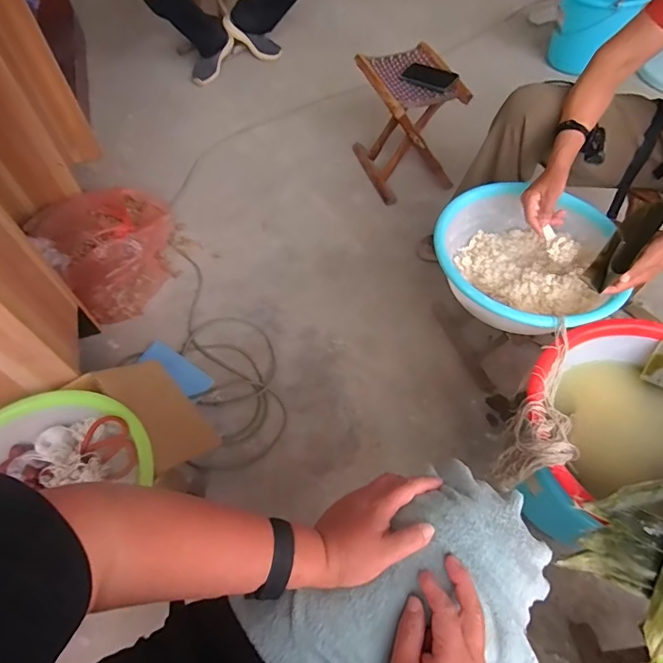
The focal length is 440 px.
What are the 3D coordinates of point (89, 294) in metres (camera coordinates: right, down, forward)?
(-0.692, -0.107, 1.252)

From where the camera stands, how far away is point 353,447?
3.337ft

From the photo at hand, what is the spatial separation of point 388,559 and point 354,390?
2.226ft

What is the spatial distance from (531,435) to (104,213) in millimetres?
1458

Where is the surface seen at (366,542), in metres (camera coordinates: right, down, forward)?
(0.035, 0.208, 0.433)

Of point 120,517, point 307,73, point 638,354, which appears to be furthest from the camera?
point 307,73

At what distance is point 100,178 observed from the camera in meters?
1.629

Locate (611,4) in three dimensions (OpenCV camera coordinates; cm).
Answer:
(113.2, -132.1, 177.1)

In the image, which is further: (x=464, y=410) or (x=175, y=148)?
(x=175, y=148)

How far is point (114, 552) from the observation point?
0.316 metres

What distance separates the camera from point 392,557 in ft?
1.401

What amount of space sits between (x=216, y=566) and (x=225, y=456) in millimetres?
685

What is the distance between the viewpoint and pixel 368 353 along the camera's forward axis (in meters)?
1.174

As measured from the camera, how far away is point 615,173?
3.230ft

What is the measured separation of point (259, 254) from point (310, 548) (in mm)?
1100

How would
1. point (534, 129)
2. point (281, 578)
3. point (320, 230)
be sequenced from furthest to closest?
point (320, 230) > point (534, 129) > point (281, 578)

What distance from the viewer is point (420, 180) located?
150.7 cm

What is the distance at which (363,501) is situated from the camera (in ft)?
1.552

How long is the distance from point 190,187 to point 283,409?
103.3 cm

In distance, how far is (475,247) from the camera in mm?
996

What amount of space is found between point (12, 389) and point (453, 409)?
94.8cm

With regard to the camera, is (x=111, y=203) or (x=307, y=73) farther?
(x=307, y=73)

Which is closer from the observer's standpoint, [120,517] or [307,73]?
[120,517]
